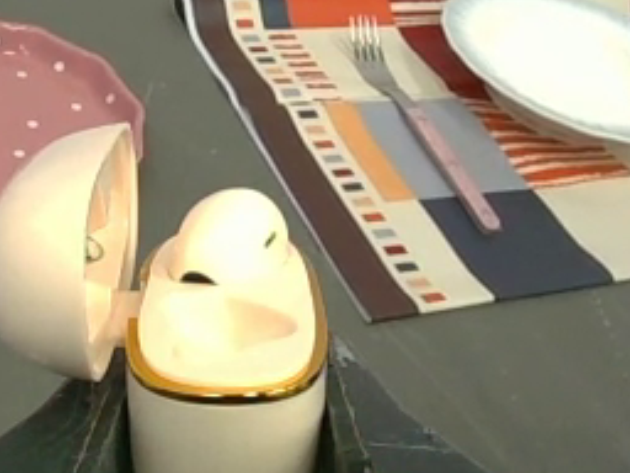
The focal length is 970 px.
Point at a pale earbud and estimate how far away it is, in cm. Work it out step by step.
Pixel: (235, 240)
Edges: (178, 237), (286, 237)
Apparent span = 286 - 178 = 108 px
True span: about 1.4 cm
Distance = focal length * true span / apparent span = 970 * 1.4 / 108 = 12.6 cm
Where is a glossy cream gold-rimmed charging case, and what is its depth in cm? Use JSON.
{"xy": [222, 358], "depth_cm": 10.6}
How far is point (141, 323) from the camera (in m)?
0.113
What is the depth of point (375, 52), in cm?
72.2
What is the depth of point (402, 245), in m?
0.567
